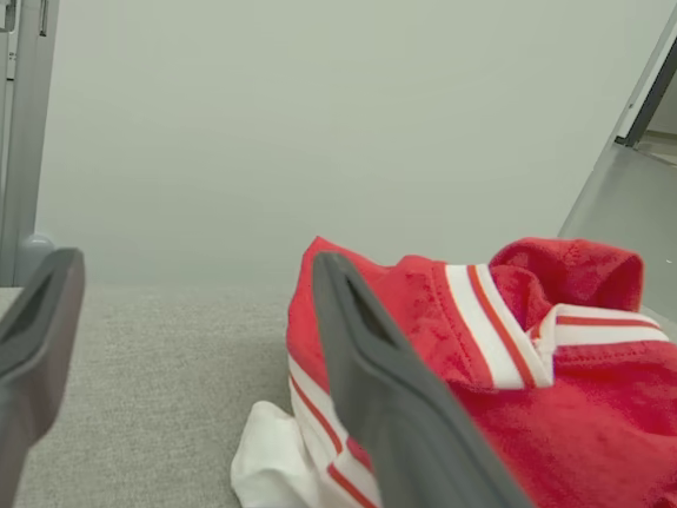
The estimated depth of the garment seen at column 578, row 433 from the camera is 7.9 inches.
The camera is separated from the spot at column 453, row 472 by 2.8 inches.
Given the spot at column 70, row 120 and the spot at column 650, row 499, the farther one from the lens is the spot at column 70, row 120.
